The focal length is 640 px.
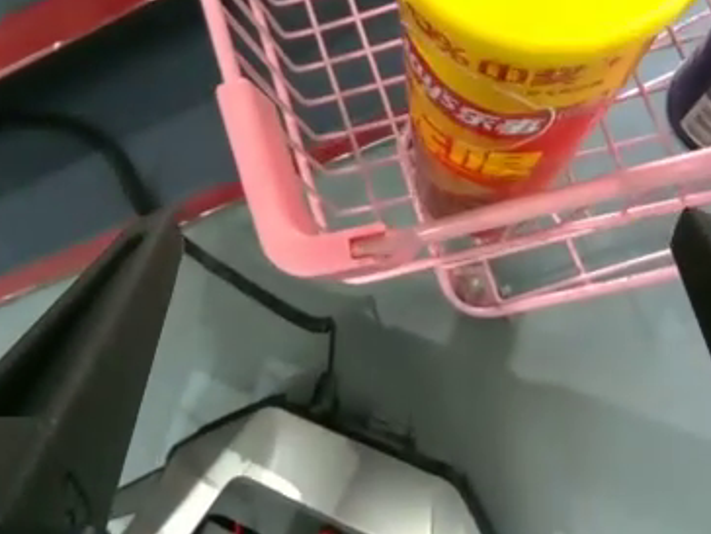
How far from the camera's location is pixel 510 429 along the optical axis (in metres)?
0.826

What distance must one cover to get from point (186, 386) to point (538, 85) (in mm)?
911

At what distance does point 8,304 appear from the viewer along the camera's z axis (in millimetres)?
1095

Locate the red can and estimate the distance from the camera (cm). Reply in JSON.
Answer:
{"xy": [536, 77], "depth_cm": 12.5}

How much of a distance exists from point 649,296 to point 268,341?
20.30 inches

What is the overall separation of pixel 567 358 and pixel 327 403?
0.309m

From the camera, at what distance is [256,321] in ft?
3.070

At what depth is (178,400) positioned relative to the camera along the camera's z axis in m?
0.970

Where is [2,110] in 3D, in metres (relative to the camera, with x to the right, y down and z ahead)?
(-0.551, -0.245, 1.011)

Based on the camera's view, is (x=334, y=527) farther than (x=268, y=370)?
No

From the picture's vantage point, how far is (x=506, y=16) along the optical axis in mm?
112

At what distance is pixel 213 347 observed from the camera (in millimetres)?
955

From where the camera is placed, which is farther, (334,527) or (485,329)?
(485,329)

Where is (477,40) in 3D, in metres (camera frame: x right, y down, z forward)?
(0.023, -0.042, 0.118)

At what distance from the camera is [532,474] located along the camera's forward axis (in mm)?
816

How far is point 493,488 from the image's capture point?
83.0cm

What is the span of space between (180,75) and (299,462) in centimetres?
56.2

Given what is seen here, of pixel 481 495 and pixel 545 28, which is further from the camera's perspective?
pixel 481 495
